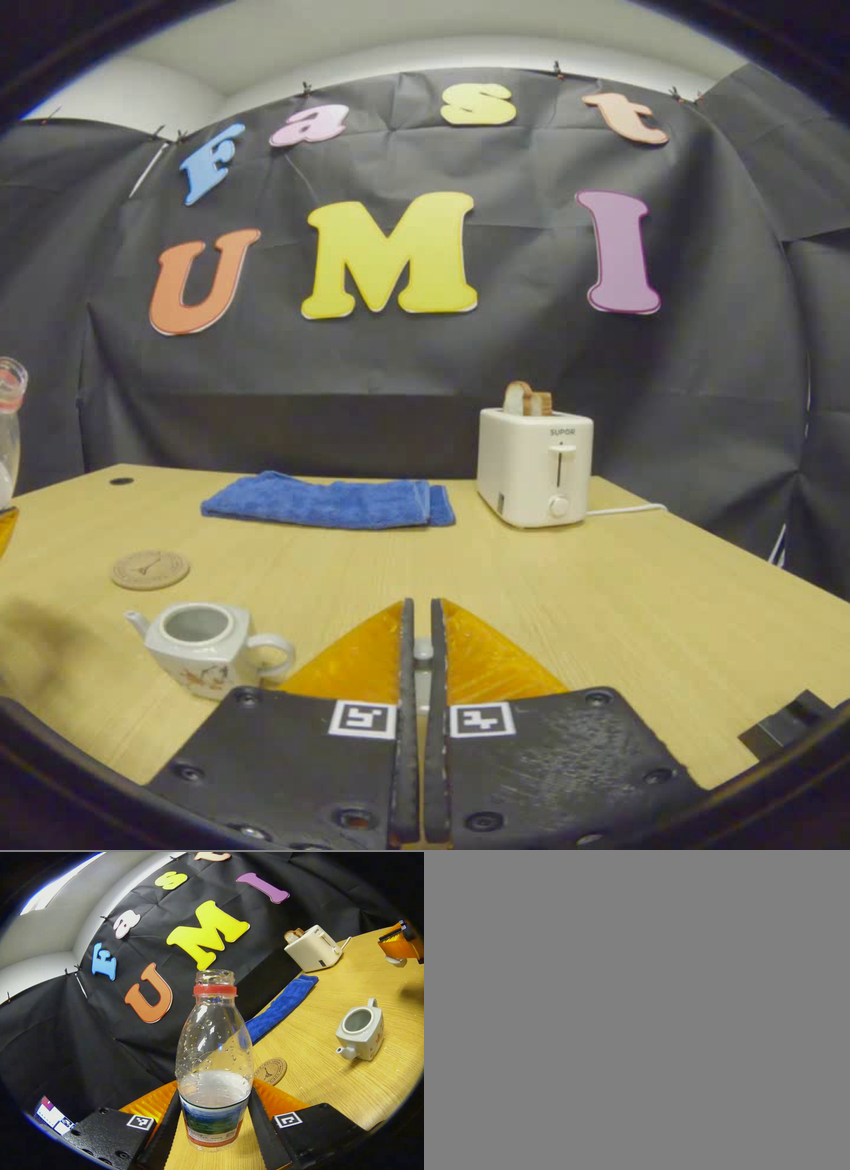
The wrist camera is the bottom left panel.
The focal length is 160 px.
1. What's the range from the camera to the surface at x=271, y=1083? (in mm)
231 mm
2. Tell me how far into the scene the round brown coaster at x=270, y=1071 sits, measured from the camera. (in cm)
26.2 cm
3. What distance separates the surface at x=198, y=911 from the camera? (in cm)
59.8 cm
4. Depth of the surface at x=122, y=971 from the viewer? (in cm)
77.2 cm
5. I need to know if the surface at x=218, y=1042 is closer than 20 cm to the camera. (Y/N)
Y
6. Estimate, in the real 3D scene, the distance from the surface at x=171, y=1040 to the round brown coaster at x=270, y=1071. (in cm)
58.6 cm
